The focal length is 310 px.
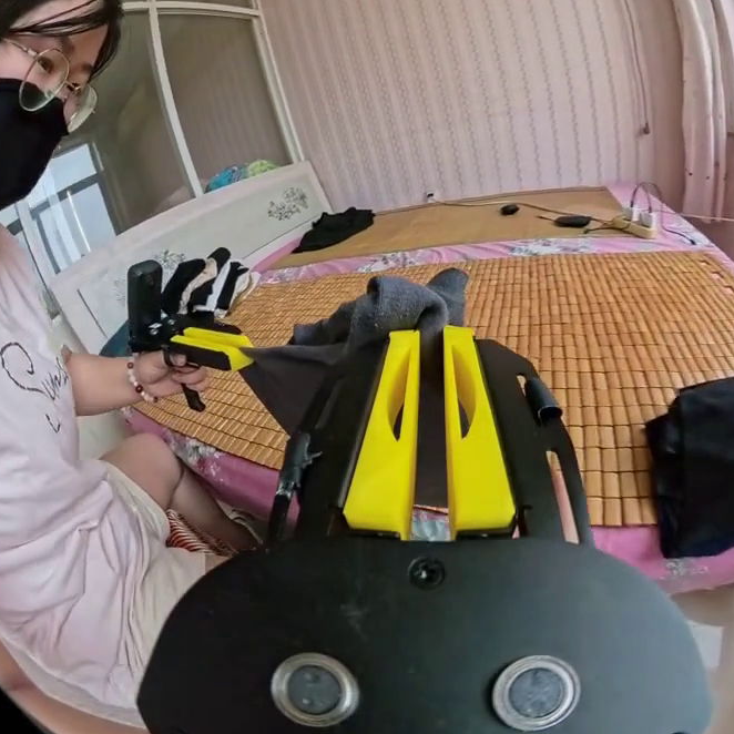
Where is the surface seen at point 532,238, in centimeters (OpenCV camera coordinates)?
(64.5, -50.1, 103.4)

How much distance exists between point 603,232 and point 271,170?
6.969 feet

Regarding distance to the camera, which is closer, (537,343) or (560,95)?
(537,343)

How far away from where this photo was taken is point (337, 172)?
2.144 metres

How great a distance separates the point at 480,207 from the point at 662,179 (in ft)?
4.293

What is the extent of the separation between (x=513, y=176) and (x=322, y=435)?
222.2cm

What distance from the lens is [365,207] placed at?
2.262 meters

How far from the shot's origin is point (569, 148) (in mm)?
1335

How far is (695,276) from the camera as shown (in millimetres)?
528

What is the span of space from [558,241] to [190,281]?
5.139 ft

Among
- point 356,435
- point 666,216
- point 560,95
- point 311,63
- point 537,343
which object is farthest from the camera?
point 311,63

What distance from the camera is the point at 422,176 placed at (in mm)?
1917

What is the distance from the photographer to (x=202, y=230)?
61.45 inches

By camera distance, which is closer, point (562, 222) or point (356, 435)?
point (356, 435)

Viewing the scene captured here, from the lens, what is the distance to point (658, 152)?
102.9 centimetres

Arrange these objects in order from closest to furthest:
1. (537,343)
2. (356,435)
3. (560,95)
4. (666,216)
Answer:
1. (356,435)
2. (537,343)
3. (666,216)
4. (560,95)

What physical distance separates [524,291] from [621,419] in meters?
0.488

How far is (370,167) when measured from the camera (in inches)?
79.65

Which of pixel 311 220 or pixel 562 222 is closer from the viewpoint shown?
pixel 562 222

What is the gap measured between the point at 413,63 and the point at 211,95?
175.4 centimetres

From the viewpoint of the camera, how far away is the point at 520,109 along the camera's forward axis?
51.82 inches

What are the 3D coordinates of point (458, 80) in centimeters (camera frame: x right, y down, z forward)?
(49.2, -179.0, 135.6)

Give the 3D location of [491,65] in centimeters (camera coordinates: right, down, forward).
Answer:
(66.9, -181.6, 119.9)
